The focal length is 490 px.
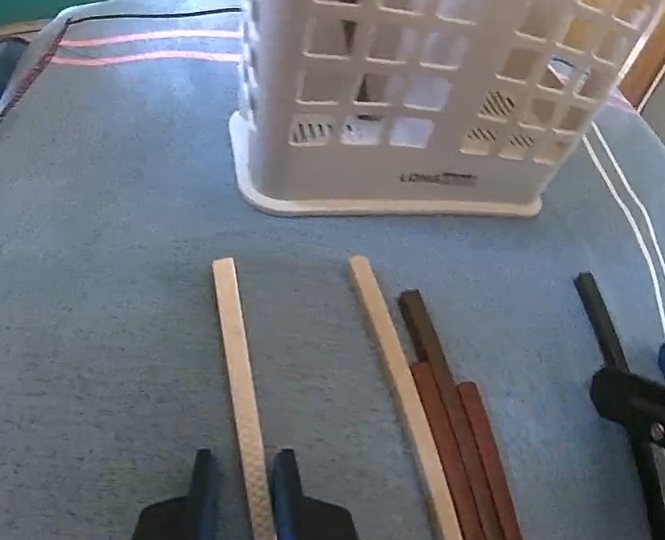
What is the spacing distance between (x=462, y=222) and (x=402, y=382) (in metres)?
0.081

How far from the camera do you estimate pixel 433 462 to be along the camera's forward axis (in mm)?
130

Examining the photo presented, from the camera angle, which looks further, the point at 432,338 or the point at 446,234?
the point at 446,234

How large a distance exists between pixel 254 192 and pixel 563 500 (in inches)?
5.93

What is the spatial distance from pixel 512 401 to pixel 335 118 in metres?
0.106

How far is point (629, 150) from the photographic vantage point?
254mm

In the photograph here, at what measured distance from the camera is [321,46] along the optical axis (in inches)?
5.06

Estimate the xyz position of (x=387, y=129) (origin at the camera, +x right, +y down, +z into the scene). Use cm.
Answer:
(1.9, -4.7, 15.9)

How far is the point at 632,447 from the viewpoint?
0.150 metres

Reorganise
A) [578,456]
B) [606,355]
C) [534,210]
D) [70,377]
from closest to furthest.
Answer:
[70,377] < [578,456] < [606,355] < [534,210]

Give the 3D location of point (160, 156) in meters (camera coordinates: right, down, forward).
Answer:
(-0.063, -0.045, 0.176)

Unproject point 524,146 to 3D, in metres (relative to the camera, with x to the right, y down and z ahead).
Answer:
(0.075, -0.049, 0.176)

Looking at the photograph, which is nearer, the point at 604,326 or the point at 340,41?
the point at 340,41

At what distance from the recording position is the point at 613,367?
166 mm

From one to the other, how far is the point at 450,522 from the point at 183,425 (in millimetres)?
79

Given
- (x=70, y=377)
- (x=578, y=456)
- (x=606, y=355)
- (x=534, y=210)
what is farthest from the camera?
(x=534, y=210)

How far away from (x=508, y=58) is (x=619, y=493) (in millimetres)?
146

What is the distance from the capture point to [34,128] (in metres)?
0.163

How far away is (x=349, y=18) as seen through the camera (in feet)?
0.399

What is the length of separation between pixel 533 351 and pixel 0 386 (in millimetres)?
171

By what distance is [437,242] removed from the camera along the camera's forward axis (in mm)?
186

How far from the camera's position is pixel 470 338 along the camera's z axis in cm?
16.2
